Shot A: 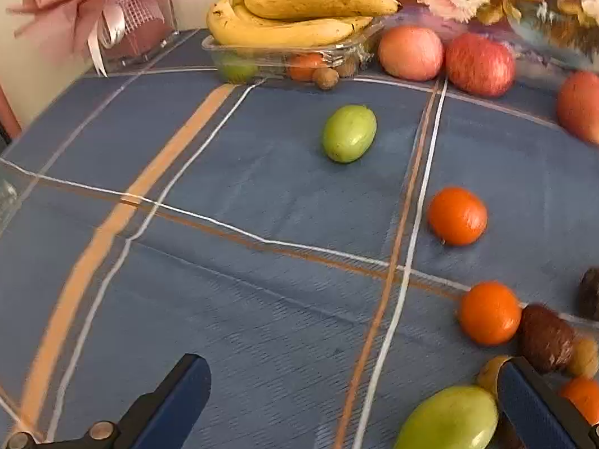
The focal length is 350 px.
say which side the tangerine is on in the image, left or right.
Right.
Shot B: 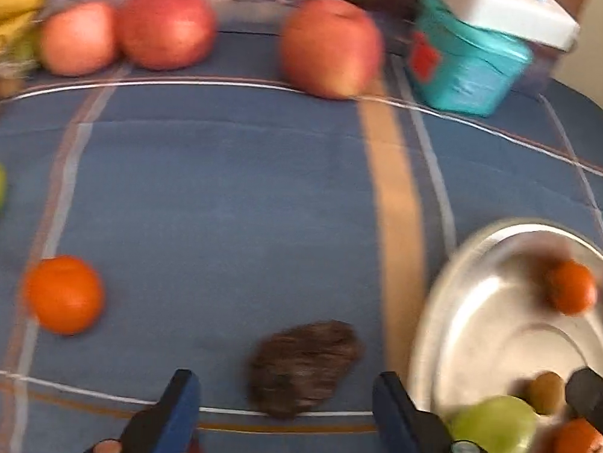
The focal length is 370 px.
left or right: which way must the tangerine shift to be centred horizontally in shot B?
Right.
